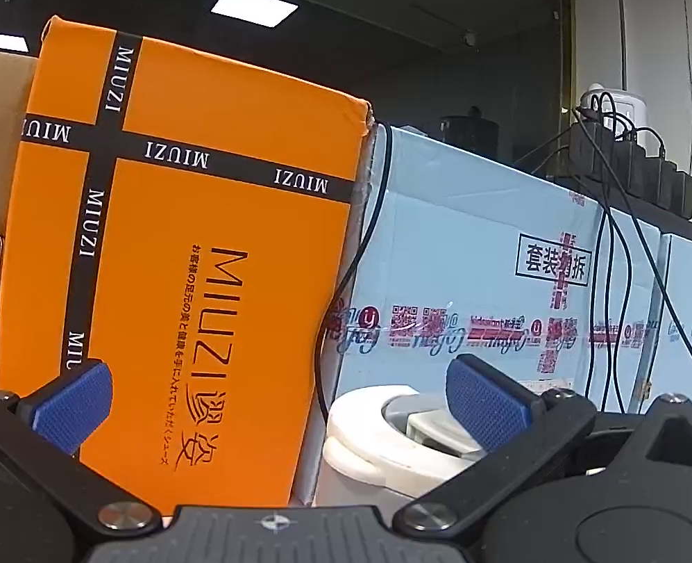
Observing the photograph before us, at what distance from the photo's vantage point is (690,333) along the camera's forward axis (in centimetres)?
69.7

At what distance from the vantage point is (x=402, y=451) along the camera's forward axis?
125 millimetres

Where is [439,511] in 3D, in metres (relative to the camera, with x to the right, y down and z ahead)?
(0.013, 0.031, 0.066)

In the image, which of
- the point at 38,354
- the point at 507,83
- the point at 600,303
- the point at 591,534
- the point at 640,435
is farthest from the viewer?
the point at 507,83

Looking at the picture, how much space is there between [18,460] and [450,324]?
0.368m

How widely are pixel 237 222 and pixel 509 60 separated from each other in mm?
3422

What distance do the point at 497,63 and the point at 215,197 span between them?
3.496 m

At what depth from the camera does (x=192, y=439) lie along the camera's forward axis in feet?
1.012

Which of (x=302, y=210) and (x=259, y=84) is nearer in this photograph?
(x=259, y=84)

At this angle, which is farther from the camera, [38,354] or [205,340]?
[205,340]

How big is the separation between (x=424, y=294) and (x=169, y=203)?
203 mm

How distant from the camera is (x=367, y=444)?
126 millimetres

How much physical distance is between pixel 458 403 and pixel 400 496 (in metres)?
0.032

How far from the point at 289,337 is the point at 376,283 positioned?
75mm

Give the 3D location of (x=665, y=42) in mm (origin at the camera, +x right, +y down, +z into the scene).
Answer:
(1816, -1243, 2245)

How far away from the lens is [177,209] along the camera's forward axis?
0.275 metres

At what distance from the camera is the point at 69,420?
0.106 m

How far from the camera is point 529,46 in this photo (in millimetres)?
3025

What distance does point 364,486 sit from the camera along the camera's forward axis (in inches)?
4.84

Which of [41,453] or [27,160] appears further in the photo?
[27,160]

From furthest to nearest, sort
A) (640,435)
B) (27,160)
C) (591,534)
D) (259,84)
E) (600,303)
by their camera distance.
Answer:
1. (600,303)
2. (259,84)
3. (27,160)
4. (640,435)
5. (591,534)

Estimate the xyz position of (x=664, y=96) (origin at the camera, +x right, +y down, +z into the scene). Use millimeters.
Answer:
(1744, -926, 2281)

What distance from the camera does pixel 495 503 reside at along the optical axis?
69mm
